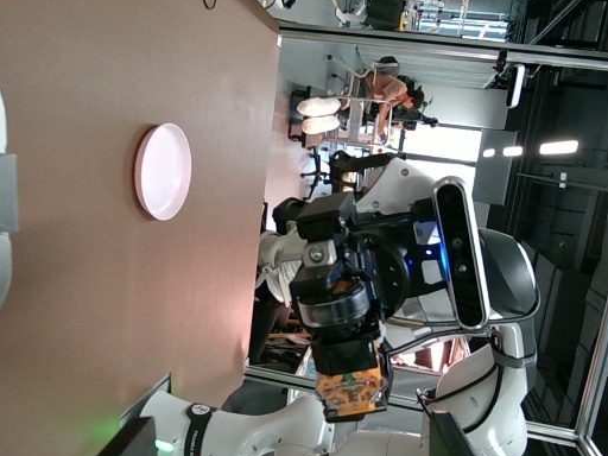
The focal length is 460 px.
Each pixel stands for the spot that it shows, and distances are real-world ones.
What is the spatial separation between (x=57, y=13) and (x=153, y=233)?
424 millimetres

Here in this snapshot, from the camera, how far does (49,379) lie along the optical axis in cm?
69.0

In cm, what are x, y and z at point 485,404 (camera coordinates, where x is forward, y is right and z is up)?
(59.0, 24.1, -23.5)

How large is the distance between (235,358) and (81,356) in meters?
0.84

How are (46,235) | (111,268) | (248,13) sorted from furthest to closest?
1. (248,13)
2. (111,268)
3. (46,235)

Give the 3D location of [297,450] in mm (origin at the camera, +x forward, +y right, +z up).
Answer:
(831, -12, -412)

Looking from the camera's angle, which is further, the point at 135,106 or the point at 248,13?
the point at 248,13

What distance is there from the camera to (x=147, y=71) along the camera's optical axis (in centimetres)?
83.4

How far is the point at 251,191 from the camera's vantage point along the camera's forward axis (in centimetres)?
148.1

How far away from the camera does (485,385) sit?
0.59 metres

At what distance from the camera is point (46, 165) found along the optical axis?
0.63 m

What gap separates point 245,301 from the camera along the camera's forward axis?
1568 millimetres

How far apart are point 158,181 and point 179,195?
9.6 centimetres

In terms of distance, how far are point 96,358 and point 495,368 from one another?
646mm

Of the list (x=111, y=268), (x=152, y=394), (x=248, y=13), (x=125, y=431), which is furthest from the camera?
(x=248, y=13)

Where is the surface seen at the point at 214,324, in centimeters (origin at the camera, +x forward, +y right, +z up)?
(132.1, -25.6, -27.8)

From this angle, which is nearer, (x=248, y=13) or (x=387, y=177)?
(x=387, y=177)

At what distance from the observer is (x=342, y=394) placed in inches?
13.81

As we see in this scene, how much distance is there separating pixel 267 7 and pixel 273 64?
17.8 cm

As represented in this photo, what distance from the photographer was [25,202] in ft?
1.99

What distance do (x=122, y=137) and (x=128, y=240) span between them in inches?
7.22

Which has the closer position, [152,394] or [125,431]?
[125,431]

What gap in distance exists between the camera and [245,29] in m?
1.24
